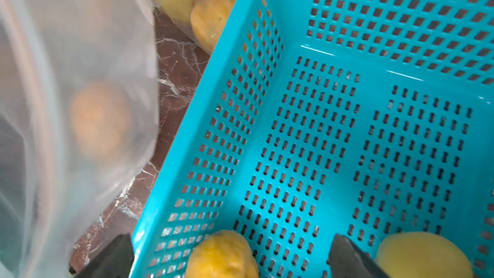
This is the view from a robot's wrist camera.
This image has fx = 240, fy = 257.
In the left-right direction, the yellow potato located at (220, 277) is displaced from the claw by 0.7 centimetres left.
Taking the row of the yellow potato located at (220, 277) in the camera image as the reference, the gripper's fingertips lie above it.
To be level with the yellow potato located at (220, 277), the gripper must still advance 4.9 centimetres.
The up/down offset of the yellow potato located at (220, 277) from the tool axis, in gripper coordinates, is 10.3 centimetres down.
